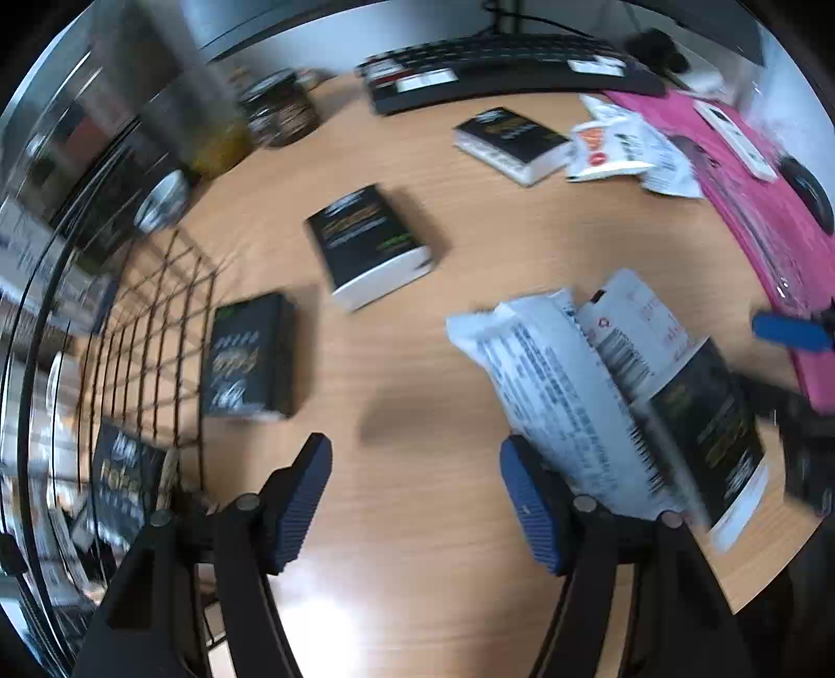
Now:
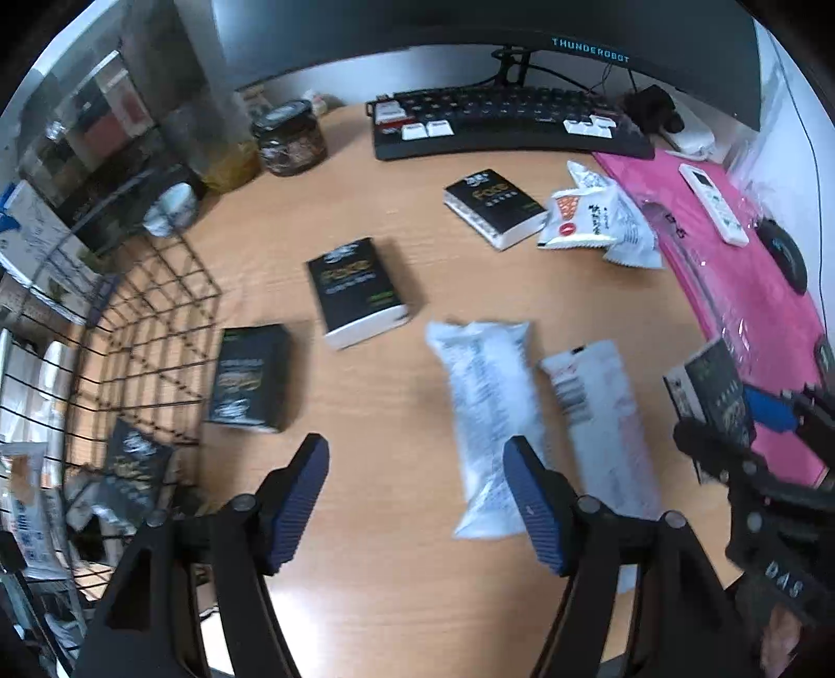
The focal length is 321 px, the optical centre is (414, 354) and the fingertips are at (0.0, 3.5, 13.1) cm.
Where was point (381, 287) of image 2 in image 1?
[393, 231]
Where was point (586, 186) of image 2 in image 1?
[608, 117]
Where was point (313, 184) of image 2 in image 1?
[310, 149]
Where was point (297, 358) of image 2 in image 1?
[302, 328]
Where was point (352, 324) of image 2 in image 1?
[363, 275]
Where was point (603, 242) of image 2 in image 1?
[640, 168]
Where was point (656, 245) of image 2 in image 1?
[693, 174]
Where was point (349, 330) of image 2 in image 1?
[362, 283]
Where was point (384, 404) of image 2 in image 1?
[410, 375]
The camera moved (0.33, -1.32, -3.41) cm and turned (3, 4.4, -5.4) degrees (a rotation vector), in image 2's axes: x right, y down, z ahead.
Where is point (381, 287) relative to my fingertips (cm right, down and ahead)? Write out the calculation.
In image 1: (393, 231)
Lens distortion: too large to triangulate
Depth ≈ 17.9 cm
Right of the camera = (x - centre x) · depth / focal length = (381 - 414) · 17.9 / 321 = -1.8 cm
Down from the camera = (y - centre y) · depth / focal length = (287 - 354) · 17.9 / 321 = -3.7 cm
From the fingertips = (right, down, depth) - fingertips = (-1.8, -3.7, 17.9) - (0.0, 3.5, 13.1) = (-1.8, -7.2, 4.8) cm
Between the fingers? no
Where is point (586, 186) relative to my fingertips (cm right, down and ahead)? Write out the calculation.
In image 1: (608, 117)
Lens distortion: too large to triangulate
Depth ≈ 19.8 cm
Right of the camera ≈ 13.4 cm
Down from the camera ≈ -13.0 cm
From the fingertips = (right, down, depth) - fingertips = (13.4, -13.0, 19.8) - (0.0, 3.5, 13.1) = (13.4, -16.5, 6.7) cm
Between the fingers? no
